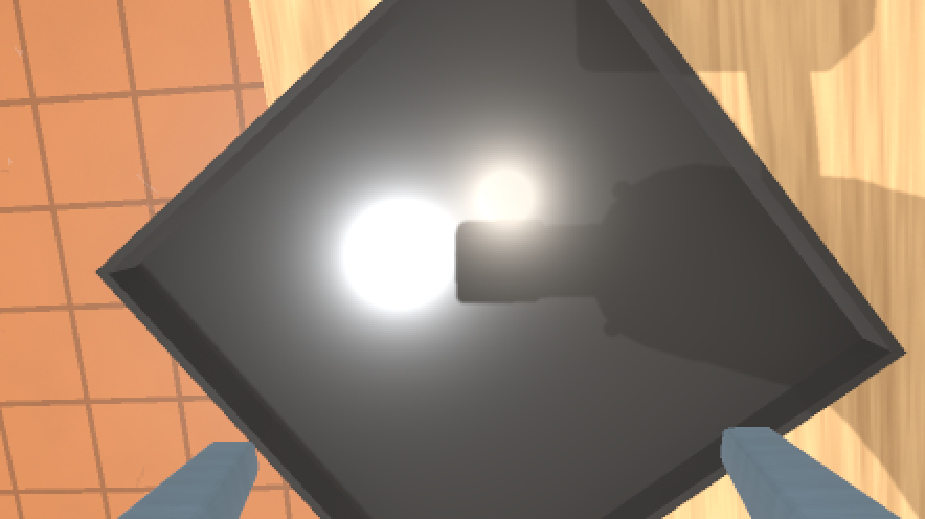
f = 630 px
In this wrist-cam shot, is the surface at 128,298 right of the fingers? No
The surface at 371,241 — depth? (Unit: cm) 22.6
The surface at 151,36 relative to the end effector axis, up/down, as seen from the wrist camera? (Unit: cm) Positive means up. 6.0
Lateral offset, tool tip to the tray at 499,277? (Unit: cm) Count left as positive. -0.7
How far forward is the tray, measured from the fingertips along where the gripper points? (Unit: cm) 12.9
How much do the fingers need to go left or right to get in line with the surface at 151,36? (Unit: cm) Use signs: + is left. 11.6
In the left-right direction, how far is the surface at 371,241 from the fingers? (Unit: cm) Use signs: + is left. 3.8
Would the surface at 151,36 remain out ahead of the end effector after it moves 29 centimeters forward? No
